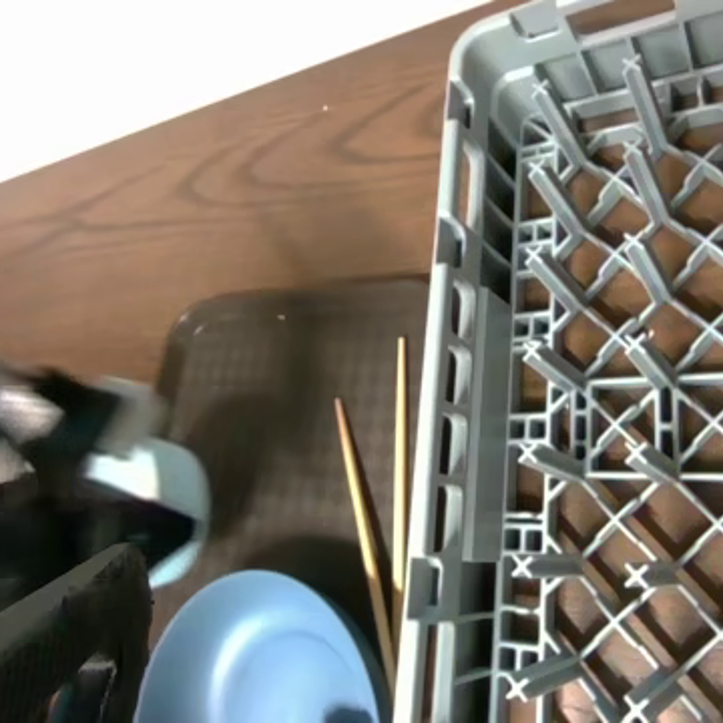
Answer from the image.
The grey rack seen at (617, 123) is the destination. Which way should the plate seen at (260, 659) be pushed: left or right? -> right
The grey rack seen at (617, 123) is the goal: which vertical direction on screen gets the plate seen at (260, 659) there? -> up
